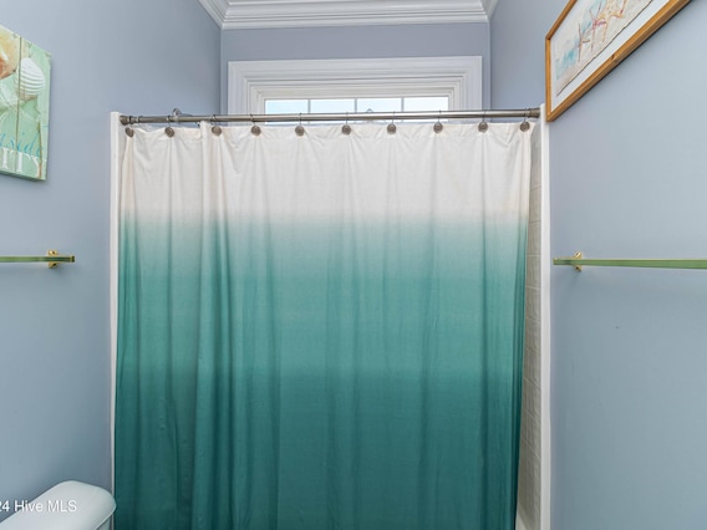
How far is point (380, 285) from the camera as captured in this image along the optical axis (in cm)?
124

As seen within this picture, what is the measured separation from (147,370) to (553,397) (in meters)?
1.40

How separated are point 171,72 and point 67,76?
55 cm

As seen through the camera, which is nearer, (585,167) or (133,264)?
(585,167)

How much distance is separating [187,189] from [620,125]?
1297 mm

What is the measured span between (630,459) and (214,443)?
1240 millimetres

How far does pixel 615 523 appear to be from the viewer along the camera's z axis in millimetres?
767

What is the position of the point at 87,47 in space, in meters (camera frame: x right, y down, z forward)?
(-0.83, -0.68, 1.12)

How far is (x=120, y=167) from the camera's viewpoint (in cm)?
128

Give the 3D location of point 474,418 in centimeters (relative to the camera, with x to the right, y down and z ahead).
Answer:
(43, 54, 121)

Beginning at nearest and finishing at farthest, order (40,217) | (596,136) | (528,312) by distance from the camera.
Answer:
(596,136) < (40,217) < (528,312)

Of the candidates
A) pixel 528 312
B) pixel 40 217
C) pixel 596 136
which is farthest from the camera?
pixel 528 312

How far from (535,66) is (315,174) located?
86cm

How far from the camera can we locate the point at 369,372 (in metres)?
1.25

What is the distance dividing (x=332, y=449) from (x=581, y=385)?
0.85 m

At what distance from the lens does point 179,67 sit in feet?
5.25

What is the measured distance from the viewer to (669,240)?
24.0 inches

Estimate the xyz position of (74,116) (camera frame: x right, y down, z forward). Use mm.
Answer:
(-855, -456, 1094)

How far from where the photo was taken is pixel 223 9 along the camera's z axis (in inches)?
74.9

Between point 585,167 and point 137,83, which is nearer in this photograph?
point 585,167

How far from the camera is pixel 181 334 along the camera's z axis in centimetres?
129

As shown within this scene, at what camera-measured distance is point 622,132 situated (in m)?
0.74

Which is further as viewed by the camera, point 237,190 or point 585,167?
point 237,190
